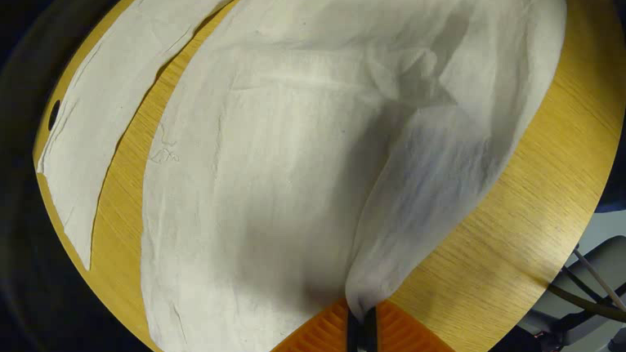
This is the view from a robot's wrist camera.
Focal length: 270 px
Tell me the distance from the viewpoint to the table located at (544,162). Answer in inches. 4.2
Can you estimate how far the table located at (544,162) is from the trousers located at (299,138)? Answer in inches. 5.6
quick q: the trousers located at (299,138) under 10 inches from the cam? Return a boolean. true
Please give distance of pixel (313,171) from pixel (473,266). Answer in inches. 4.2
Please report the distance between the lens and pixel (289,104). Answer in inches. 5.5
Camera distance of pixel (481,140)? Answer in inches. 4.4
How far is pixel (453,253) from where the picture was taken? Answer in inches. 4.7
